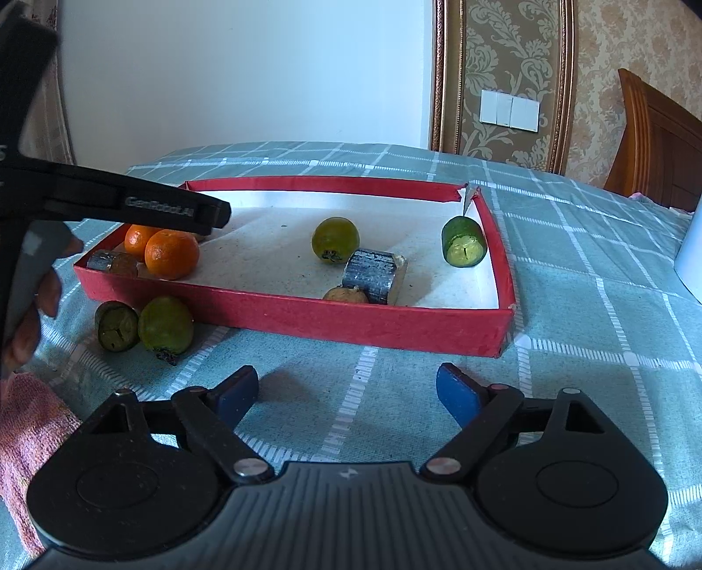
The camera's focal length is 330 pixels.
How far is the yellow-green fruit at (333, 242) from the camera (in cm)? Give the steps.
Actual size ≈ 3.4 cm
Endpoints: (320, 258), (350, 222)
Size in pixels = √((350 − 320)² + (258 − 222)²) = 47 px
Distance from the camera = focal length × actual size / size in pixels = 330 × 3.4 / 47 = 23.9 cm
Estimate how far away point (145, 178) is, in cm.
50.7
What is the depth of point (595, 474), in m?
0.043
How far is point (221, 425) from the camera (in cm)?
7.0
